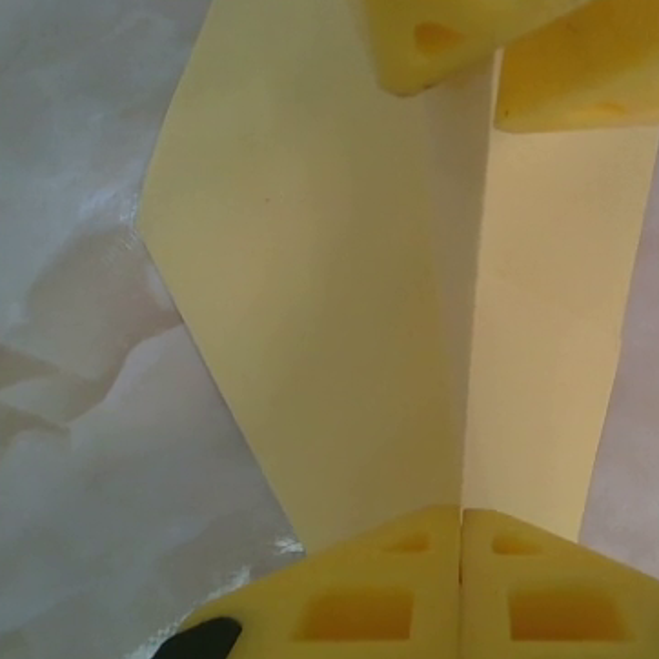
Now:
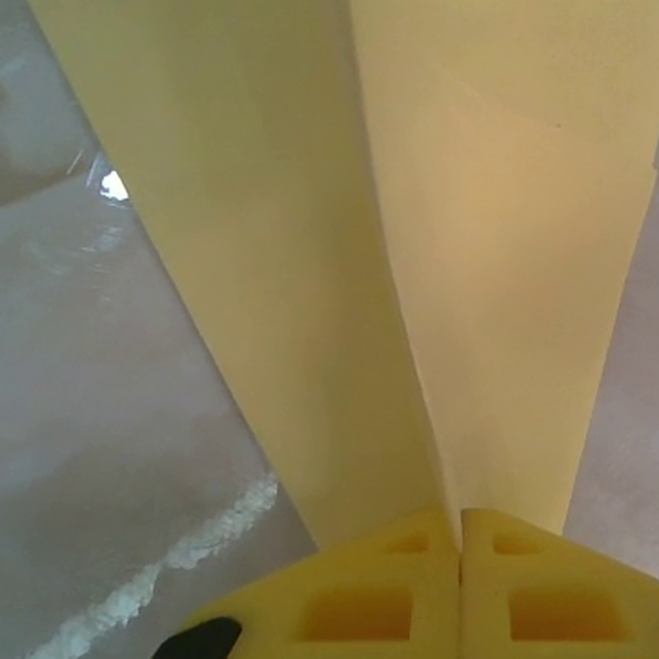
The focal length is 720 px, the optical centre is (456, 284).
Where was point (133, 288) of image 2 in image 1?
[251, 394]
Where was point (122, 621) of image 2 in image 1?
hidden
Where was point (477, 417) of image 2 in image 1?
[511, 486]
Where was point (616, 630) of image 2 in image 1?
on the gripper
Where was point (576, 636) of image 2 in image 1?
on the gripper
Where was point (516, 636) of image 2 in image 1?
on the gripper
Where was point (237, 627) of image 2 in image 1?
on the gripper
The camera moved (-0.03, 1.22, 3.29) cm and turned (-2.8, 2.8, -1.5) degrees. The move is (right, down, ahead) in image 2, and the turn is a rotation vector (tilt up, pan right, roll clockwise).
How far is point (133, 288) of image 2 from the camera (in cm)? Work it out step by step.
Same point in image 1: (251, 394)
Lens distortion: small
Corrected for the turn = (251, 394) rotated by (2.8, -2.8, 1.5) degrees = (211, 354)
Disparity in x = 211 − 133 = 78 px
Pixels from centre = 211 − 456 = -245 px
Depth = (focal length × move right − pixels from centre × move ahead) / disparity = (720 × (-0.03) − (-245) × 3.29) / 78 = (-21.6 − (-806.05)) / 78 = 784.45 / 78 = 10.1 cm
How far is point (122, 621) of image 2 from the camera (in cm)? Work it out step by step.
Same point in image 1: hidden, so can't triangulate
Estimated depth ≈ 9.1 cm
